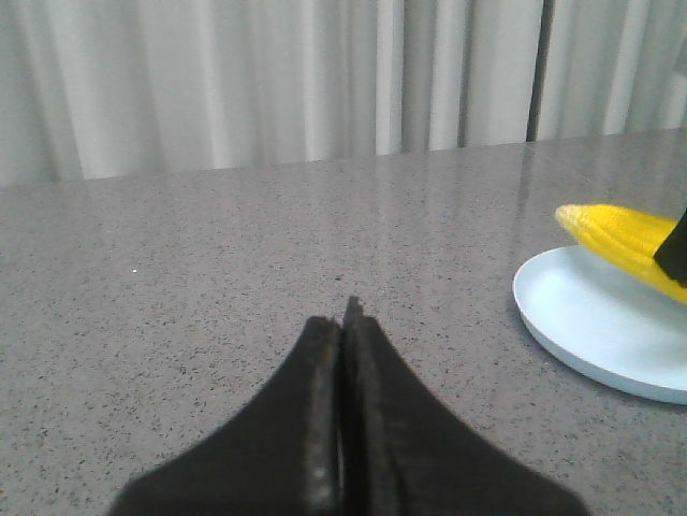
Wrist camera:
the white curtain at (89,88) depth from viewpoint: 66.8 centimetres.
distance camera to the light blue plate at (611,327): 39.0 centimetres.
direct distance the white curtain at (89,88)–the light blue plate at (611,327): 63.8 centimetres.
